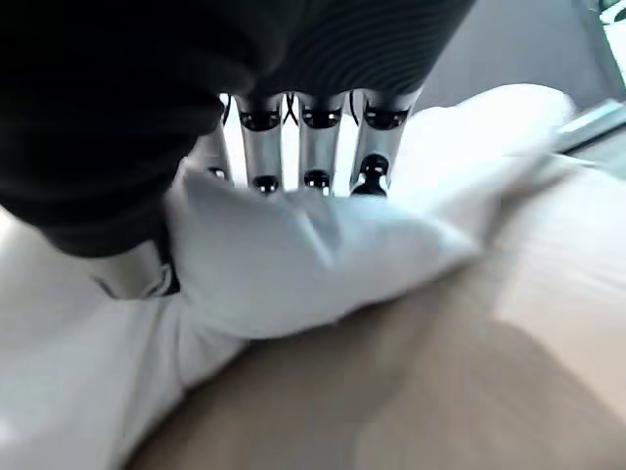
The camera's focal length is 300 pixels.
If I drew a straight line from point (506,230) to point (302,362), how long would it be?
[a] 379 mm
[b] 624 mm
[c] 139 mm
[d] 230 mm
c
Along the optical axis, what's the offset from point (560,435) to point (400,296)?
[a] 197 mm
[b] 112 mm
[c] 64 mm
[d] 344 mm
c
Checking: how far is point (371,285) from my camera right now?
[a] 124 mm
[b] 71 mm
a
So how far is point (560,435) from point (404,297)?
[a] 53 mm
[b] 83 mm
b
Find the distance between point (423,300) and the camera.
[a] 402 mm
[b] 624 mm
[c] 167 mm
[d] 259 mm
c
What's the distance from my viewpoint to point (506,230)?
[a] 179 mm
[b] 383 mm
a
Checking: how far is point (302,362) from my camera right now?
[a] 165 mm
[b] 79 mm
a
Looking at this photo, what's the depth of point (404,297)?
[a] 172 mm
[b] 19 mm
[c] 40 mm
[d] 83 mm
a
